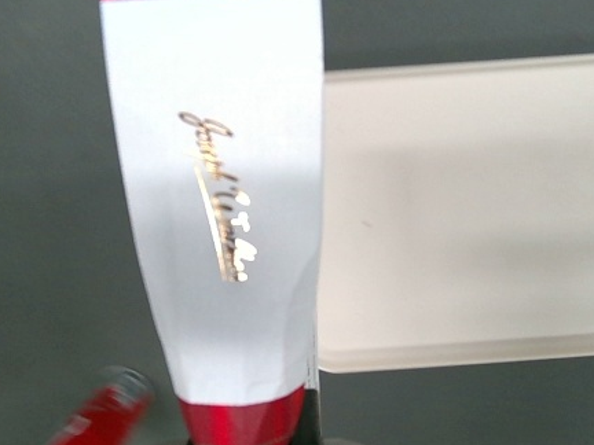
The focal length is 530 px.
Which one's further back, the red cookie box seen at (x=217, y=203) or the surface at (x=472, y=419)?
The surface at (x=472, y=419)
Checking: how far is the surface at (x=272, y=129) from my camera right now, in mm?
90 millimeters
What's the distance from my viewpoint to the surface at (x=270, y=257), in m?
0.098 meters
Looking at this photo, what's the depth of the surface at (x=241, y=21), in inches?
3.3 inches
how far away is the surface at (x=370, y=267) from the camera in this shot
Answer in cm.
48.0 centimeters
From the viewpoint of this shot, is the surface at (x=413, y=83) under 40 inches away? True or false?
True
